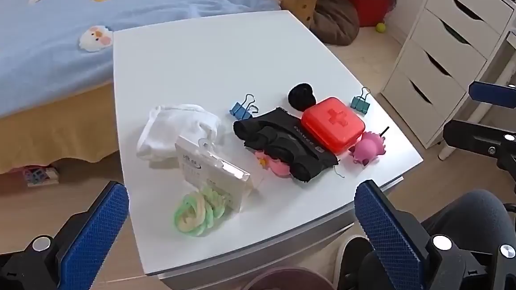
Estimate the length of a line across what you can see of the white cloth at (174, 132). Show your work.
True size ≈ 7.6 cm
Endpoints: (141, 134), (219, 130)
Size in pixels = √((219 − 141)² + (134 − 130)²) = 78 px
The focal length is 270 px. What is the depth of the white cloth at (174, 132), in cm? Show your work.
Depth = focal length × true size / size in pixels = 270 × 7.6 / 78 = 26.3 cm
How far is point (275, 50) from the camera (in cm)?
42.3
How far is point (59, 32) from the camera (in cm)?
51.5
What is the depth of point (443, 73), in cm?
80.9
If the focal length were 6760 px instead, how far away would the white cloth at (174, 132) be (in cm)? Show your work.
Depth = focal length × true size / size in pixels = 6760 × 7.6 / 78 = 658.7 cm
